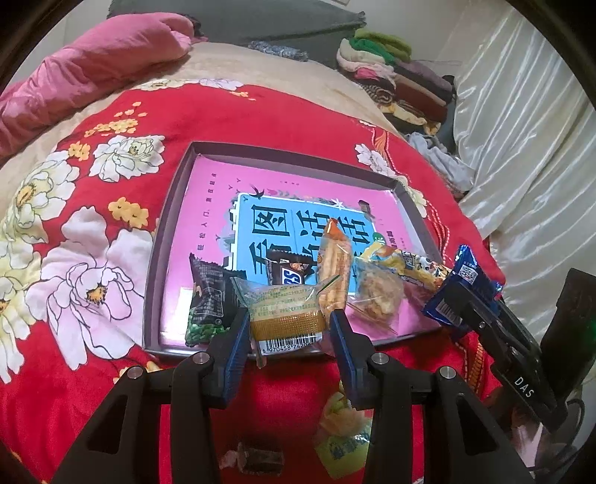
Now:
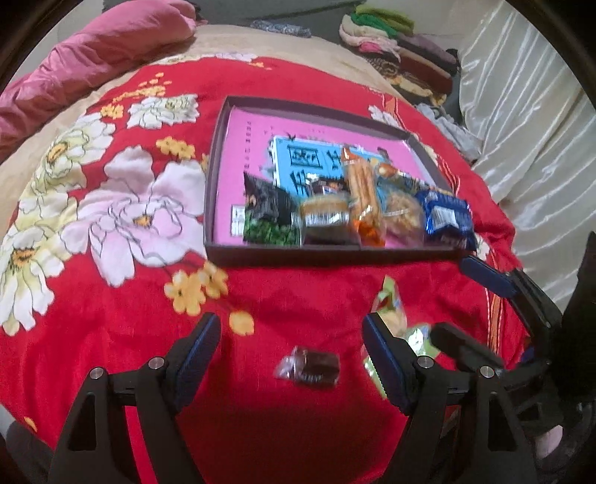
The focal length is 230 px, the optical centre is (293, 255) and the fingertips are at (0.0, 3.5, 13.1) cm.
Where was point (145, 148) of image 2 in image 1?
[98, 211]
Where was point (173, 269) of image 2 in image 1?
[119, 364]
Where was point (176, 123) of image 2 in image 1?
[134, 176]
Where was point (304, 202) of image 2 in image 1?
[253, 301]
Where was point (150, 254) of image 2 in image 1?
[98, 345]
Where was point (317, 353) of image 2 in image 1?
[260, 451]
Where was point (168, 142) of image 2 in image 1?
[121, 205]
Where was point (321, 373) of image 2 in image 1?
[263, 470]
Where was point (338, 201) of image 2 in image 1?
[294, 297]
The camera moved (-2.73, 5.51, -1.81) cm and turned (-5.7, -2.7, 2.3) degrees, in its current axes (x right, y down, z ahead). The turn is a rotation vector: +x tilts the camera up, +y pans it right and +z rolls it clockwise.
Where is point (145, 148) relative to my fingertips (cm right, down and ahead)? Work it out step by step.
Match in image 1: (98, 211)
Lens distortion: too large to triangulate
Estimated depth ≈ 17.4 cm
Right of the camera ≈ -14.6 cm
Down from the camera ≈ -10.5 cm
Offset = (right, down, depth) - fingertips = (-14.6, -10.5, 17.4) - (0.0, 3.5, 13.1) = (-14.6, -14.0, 4.3) cm
Is that point where the fingertips would close? no
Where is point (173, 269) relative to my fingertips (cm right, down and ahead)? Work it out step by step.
Match in image 1: (119, 364)
Lens distortion: too large to triangulate
Estimated depth ≈ 13.6 cm
Right of the camera ≈ -7.9 cm
Down from the camera ≈ 1.0 cm
Offset = (right, down, depth) - fingertips = (-7.9, 1.0, 13.6) - (0.0, 3.5, 13.1) = (-7.9, -2.5, 0.5) cm
Is that point where the fingertips would close? no
